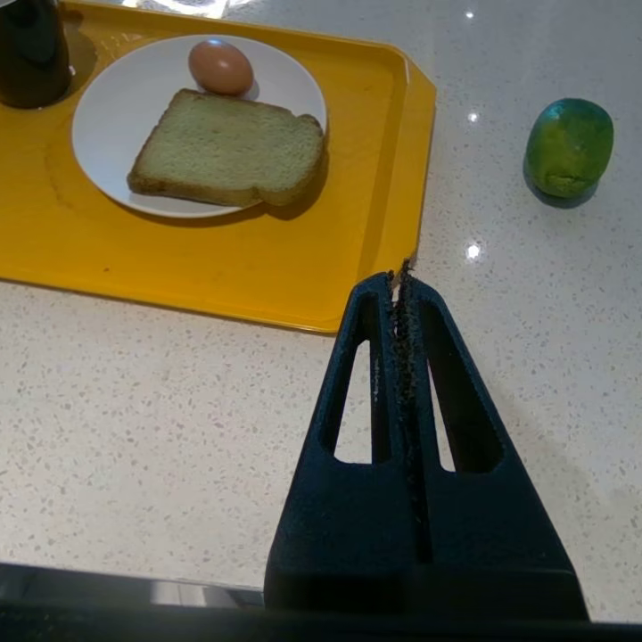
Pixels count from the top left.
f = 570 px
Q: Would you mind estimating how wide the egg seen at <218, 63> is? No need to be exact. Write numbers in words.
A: two inches
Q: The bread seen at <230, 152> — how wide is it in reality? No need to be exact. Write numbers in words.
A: five inches
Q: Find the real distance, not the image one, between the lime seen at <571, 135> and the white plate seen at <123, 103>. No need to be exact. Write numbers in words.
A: fourteen inches
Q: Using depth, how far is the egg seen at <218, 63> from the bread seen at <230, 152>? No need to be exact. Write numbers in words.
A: four inches
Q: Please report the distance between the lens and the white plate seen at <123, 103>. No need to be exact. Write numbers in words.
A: nineteen inches
